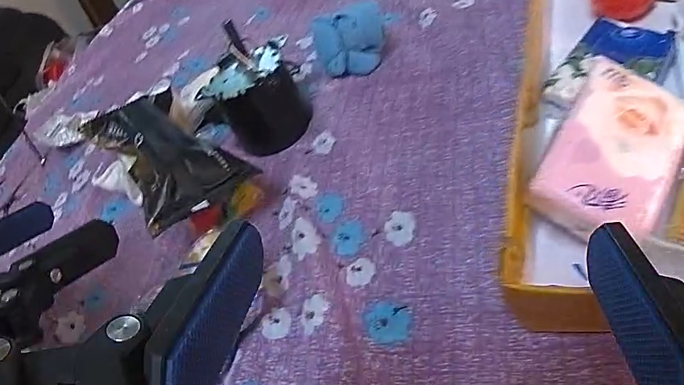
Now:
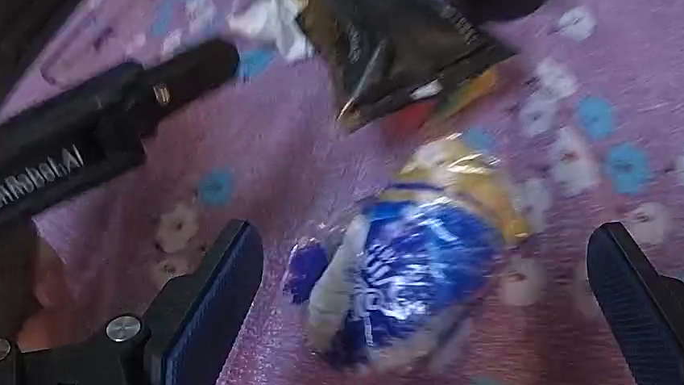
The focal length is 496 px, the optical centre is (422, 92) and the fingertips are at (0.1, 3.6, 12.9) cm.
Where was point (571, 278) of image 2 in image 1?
[305, 315]
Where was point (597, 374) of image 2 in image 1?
[315, 372]
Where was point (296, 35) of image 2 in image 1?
[133, 183]
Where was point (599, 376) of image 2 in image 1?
[322, 375]
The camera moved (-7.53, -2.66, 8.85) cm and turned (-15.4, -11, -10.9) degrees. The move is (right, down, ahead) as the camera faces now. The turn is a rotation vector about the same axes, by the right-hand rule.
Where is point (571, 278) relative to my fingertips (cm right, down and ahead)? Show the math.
Same point in image 1: (305, 315)
Lens distortion: too large to triangulate
Estimated depth ≈ 15.5 cm
Right of the camera ≈ 5.1 cm
Down from the camera ≈ 6.3 cm
Offset = (right, down, depth) - fingertips = (5.1, 6.3, 15.5) - (0.1, 3.6, 12.9) = (5.0, 2.7, 2.6) cm
Would the fingertips close on that exact spot? no
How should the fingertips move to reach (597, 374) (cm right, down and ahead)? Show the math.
Same point in image 1: (315, 372)
Lens distortion: too large to triangulate
Estimated depth ≈ 13.0 cm
Right of the camera ≈ 5.5 cm
Down from the camera ≈ 8.8 cm
Offset = (right, down, depth) - fingertips = (5.5, 8.8, 13.0) - (0.1, 3.6, 12.9) = (5.4, 5.2, 0.1) cm
Would the fingertips close on that exact spot? no
